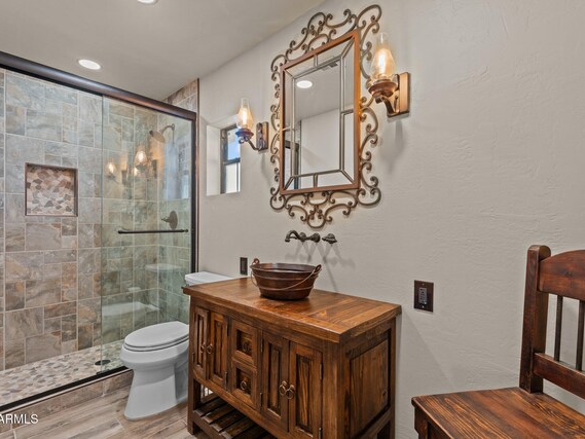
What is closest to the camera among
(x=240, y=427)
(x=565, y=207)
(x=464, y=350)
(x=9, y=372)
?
(x=565, y=207)

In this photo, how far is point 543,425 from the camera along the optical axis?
0.79m

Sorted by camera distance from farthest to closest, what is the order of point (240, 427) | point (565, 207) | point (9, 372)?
point (9, 372), point (240, 427), point (565, 207)

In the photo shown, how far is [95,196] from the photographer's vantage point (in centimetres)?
280

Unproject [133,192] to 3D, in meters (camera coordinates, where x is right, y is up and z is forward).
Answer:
(-1.25, 0.21, 2.36)

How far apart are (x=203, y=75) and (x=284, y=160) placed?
1333 millimetres

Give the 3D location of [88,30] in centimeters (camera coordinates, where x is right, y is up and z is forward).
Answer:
(-133, 123, 197)

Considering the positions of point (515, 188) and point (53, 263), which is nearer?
point (515, 188)

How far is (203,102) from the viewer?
8.57ft

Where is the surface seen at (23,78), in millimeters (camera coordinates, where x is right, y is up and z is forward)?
(-2177, 1138, 2439)

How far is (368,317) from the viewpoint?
1214 millimetres

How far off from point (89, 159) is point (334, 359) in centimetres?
284

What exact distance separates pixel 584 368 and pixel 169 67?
118 inches

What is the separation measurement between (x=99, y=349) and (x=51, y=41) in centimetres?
251

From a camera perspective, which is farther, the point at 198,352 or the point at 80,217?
the point at 80,217

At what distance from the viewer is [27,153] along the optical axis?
245 cm

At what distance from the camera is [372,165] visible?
1.50m

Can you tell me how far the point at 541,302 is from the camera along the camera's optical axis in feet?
3.13

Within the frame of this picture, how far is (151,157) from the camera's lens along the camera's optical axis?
2453mm

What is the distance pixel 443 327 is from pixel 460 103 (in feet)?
3.07

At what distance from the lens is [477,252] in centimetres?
119

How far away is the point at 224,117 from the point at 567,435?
2457 millimetres

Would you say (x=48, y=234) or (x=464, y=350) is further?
(x=48, y=234)
